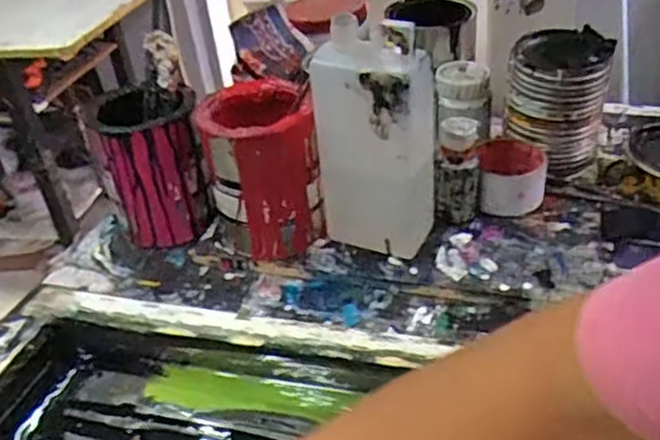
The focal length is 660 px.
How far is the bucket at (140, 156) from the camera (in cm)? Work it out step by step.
Edge pixels: (137, 85), (163, 249)
True size ≈ 17.4 cm
Apparent size = √((163 - 137)² + (249 - 85)²) = 166 px
Distance from the camera = focal length × true size / apparent size = 660 × 17.4 / 166 = 69.2 cm
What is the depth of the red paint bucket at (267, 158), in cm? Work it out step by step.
Edge pixels: (248, 81), (275, 261)
True size ≈ 17.9 cm
Apparent size = √((275 - 248)² + (261 - 81)²) = 182 px
Distance from the camera = focal length × true size / apparent size = 660 × 17.9 / 182 = 64.9 cm
